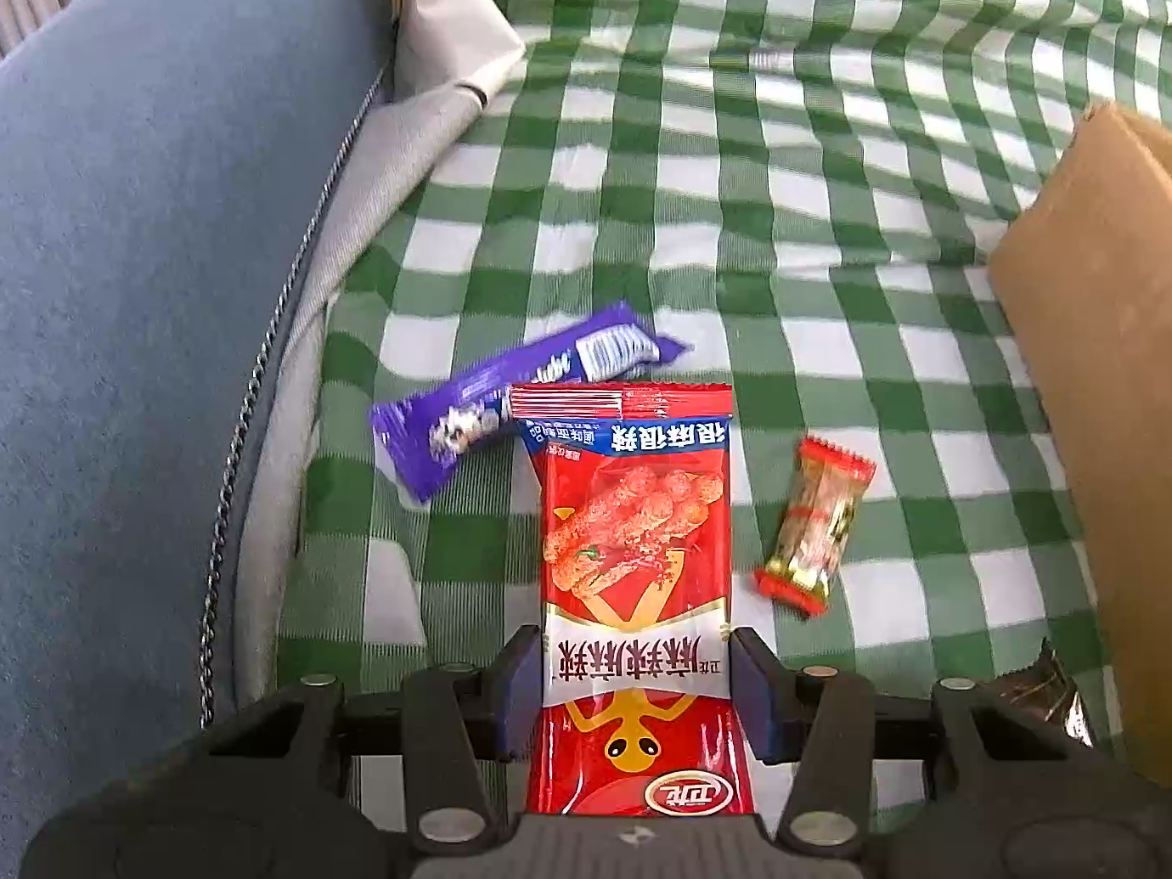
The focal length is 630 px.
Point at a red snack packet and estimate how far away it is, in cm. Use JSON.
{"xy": [640, 732], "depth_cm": 14.1}
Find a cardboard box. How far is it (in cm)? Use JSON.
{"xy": [1169, 303], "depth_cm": 17.7}
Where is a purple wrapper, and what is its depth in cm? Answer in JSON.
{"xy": [424, 433], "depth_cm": 20.5}
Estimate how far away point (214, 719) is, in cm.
14.7
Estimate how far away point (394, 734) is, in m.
0.086
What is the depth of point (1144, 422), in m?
0.200
